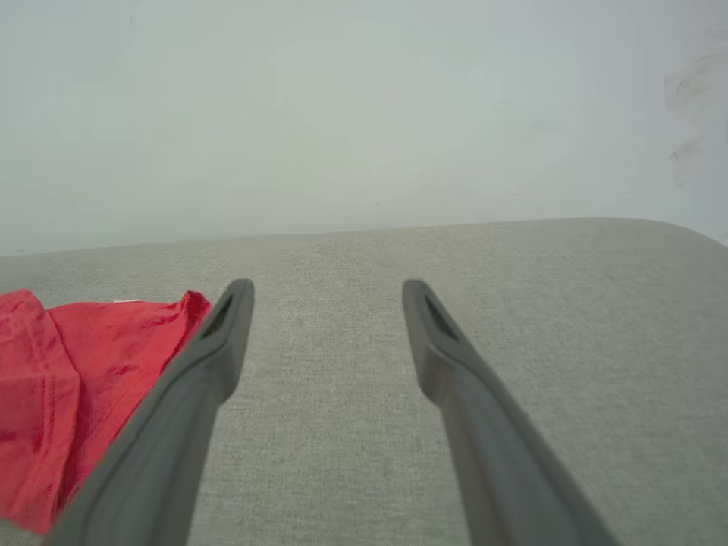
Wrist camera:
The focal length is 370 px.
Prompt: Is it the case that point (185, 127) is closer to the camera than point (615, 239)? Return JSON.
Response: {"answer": false}

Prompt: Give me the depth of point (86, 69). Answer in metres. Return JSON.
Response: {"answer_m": 0.475}

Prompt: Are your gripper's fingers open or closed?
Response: Open

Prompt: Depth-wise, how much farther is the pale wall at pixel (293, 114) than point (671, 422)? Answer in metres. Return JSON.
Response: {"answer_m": 0.309}

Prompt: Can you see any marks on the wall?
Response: Yes, at the upper right

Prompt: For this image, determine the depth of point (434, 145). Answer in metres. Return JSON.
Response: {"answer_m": 0.542}

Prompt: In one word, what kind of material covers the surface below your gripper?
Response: Fabric

